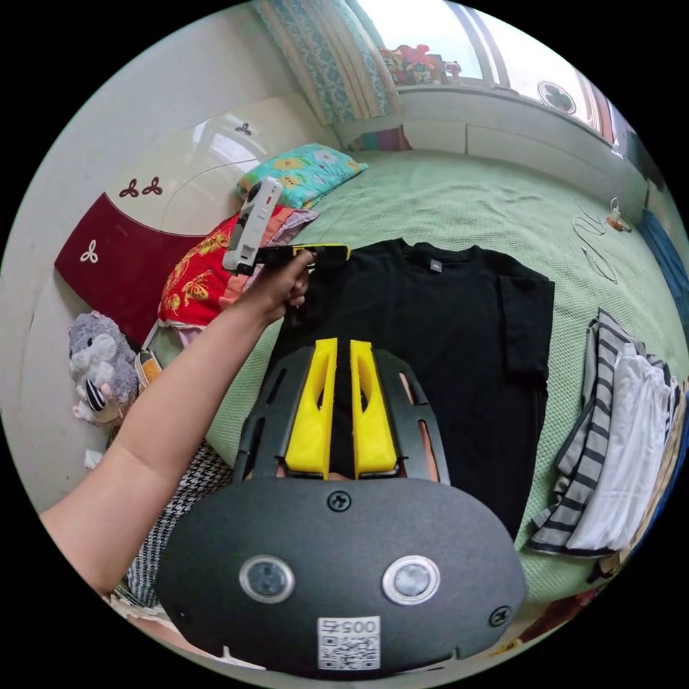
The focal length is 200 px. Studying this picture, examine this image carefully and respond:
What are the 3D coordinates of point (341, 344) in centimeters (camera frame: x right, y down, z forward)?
(-0.8, -0.4, 30.0)

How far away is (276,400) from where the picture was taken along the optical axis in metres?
0.078

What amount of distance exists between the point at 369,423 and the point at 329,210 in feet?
2.282

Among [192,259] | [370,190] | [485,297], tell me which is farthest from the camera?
[370,190]

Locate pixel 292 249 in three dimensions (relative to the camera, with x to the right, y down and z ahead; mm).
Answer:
(-71, -127, 237)

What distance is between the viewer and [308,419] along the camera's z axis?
0.072 m

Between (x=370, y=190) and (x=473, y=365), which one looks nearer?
(x=473, y=365)

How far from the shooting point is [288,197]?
21.33 inches

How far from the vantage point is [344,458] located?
0.778 ft

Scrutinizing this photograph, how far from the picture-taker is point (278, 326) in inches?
14.91

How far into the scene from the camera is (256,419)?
7.1 centimetres

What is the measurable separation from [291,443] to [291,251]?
0.239 m

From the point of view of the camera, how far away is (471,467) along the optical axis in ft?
0.617

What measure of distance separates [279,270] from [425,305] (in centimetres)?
22.0

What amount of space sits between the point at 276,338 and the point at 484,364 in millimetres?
349

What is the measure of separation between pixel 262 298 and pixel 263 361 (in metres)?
0.156

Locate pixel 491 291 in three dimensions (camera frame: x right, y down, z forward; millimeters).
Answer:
(234, -90, 269)

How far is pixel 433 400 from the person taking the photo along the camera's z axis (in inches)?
9.39

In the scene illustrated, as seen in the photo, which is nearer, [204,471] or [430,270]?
[430,270]

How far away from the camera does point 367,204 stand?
0.527 metres

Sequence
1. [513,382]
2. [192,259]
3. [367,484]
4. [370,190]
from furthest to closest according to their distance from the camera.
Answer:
[370,190], [192,259], [513,382], [367,484]

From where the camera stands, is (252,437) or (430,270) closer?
(252,437)

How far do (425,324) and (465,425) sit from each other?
152mm
